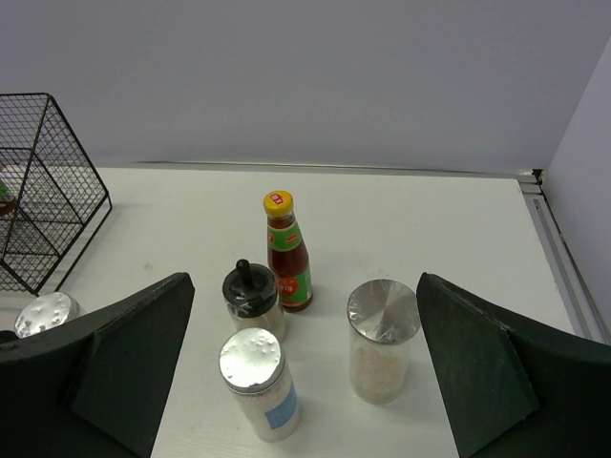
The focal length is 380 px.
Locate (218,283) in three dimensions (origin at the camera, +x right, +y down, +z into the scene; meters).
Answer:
(-0.127, 0.085, 0.571)

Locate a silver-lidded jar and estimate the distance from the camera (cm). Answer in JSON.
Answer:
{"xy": [382, 339], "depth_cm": 32.5}

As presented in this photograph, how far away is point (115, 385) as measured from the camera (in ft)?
0.301

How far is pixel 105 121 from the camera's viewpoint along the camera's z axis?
2.593 ft

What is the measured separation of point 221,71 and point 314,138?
211 mm

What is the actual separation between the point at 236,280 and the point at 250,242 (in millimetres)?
193

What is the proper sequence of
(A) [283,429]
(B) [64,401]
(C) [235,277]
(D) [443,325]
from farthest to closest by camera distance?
(C) [235,277], (A) [283,429], (D) [443,325], (B) [64,401]

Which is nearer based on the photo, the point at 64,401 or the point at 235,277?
the point at 64,401

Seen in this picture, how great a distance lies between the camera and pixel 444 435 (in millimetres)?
401

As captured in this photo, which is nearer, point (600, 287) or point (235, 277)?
point (235, 277)

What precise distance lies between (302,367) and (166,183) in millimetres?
480

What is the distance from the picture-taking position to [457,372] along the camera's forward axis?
107 millimetres

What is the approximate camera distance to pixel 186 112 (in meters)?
0.738

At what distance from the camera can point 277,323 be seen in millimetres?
461

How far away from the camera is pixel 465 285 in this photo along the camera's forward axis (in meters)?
0.530

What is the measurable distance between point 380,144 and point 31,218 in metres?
0.686

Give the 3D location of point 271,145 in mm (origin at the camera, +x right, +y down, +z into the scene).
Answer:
(-62, -167, 765)

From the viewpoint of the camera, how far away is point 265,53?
2.063ft
